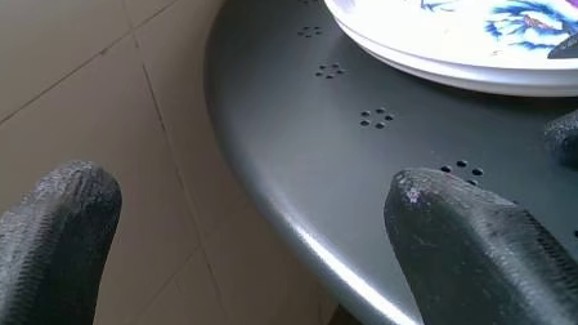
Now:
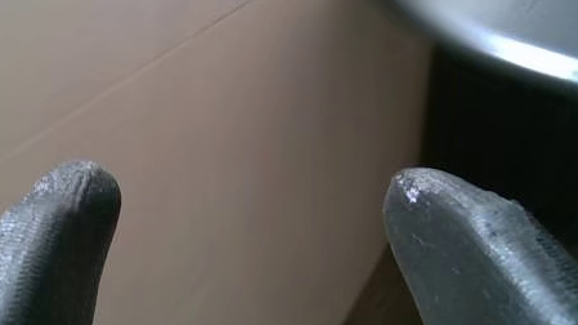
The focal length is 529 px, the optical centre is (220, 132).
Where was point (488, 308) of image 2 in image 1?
on the gripper
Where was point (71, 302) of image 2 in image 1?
on the gripper
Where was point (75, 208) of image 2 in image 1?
on the gripper
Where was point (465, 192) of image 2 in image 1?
on the gripper
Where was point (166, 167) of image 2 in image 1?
out of view
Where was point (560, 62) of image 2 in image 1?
hidden
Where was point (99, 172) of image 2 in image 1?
on the gripper
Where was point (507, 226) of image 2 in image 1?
on the gripper
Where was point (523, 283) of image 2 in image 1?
on the gripper
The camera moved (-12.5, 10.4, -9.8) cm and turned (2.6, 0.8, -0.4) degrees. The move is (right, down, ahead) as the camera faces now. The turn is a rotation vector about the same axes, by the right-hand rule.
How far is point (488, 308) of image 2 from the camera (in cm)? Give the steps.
Same point in image 1: it moves with the camera, so can't triangulate
Depth by eye ≈ 7.0 cm
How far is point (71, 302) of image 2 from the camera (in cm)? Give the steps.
Same point in image 1: it moves with the camera, so can't triangulate
Depth by eye ≈ 7.5 cm
